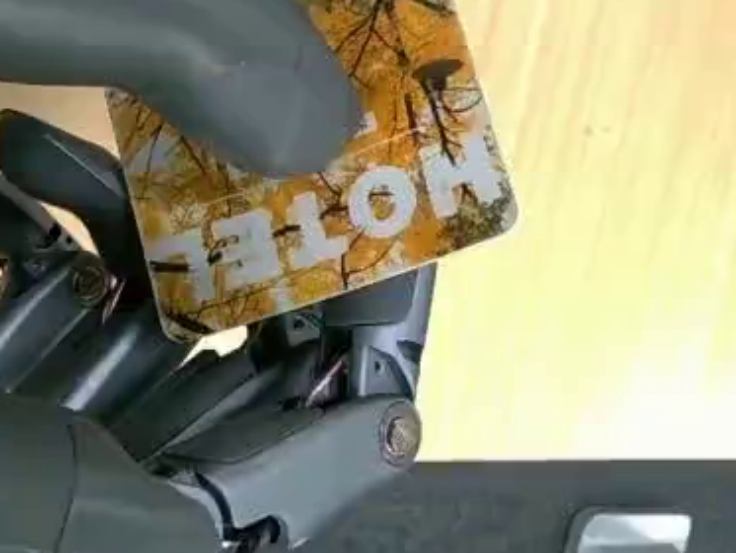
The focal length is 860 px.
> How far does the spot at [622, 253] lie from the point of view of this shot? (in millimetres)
312
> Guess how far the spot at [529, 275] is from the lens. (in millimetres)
288
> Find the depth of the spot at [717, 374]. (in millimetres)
363
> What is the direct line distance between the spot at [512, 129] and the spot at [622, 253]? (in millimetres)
74
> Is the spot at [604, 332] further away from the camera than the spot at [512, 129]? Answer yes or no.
yes
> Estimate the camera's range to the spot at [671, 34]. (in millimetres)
297
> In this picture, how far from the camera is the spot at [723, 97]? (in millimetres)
320
